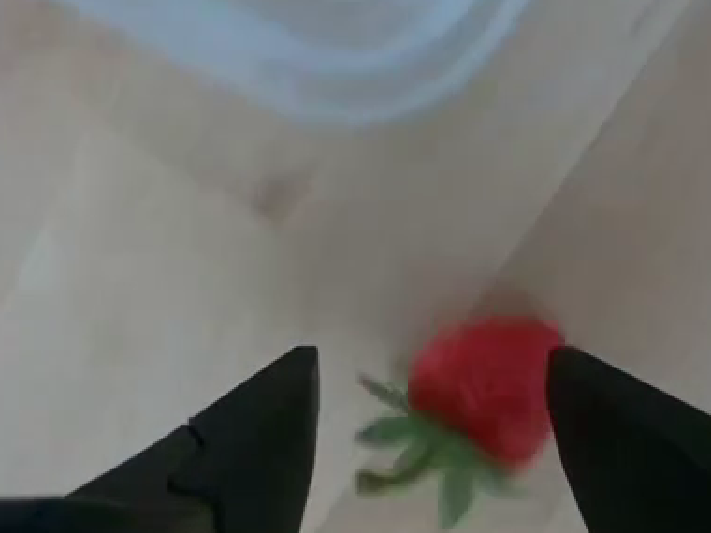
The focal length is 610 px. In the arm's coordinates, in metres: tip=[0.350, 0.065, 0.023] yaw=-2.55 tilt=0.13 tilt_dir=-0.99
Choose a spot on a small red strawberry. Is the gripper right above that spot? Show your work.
Small red strawberry: pixel (466, 425)
Where the gripper would land: (427, 330)
Error right in the image ≈ 0.008 m
Error up in the image ≈ -0.019 m
Image right, in the arm's axes = (cos(yaw), sin(yaw)) = (cos(-2.55), sin(-2.55)) = (-0.830, -0.558)
Image up, in the arm's axes = (-sin(yaw), cos(yaw)) = (0.558, -0.830)
Move = error right × image right + error up × image up = 0.008 × (-0.830, -0.558) + (-0.019) × (0.558, -0.830) = (-0.017, 0.011) m
Target = tip + move = (0.350, 0.065) + (-0.017, 0.011) = (0.333, 0.076) m
Distance to move = √((-0.017)² + 0.011²) = 0.02025 m
Lined up (within 0.02 m)? 0.02025 ≥ 0.02, so no
